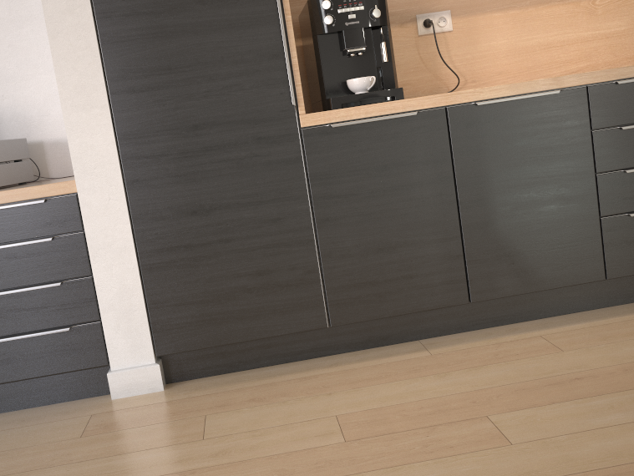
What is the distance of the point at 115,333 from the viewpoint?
2.49 metres

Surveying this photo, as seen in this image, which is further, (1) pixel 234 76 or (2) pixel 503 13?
(2) pixel 503 13

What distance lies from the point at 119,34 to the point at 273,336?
44.1 inches

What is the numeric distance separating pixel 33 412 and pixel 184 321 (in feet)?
1.92

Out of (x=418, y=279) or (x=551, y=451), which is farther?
(x=418, y=279)

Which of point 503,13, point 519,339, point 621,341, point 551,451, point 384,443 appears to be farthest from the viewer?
point 503,13

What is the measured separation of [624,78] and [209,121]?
1.43 metres

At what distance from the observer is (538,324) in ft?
8.66

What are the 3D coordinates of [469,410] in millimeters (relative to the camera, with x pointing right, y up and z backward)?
(406, -461, -2004)

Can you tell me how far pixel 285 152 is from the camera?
8.09 ft

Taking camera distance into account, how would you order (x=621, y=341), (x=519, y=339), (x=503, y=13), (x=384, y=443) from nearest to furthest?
(x=384, y=443) < (x=621, y=341) < (x=519, y=339) < (x=503, y=13)

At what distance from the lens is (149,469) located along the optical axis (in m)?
1.92

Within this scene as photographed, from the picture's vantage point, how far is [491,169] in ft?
8.38

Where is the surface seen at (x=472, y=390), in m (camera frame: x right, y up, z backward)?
(0.44, -0.43, -2.14)

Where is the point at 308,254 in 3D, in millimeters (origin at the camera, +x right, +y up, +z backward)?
(-29, -55, -2522)

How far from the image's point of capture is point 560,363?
7.36ft

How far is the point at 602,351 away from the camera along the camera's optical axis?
2295 mm

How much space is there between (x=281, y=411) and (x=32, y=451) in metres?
0.73

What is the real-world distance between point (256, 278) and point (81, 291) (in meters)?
0.58

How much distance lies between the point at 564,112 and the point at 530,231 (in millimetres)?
427

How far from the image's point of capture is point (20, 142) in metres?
2.78

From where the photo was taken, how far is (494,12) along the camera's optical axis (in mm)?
3072

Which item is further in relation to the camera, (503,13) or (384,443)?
(503,13)
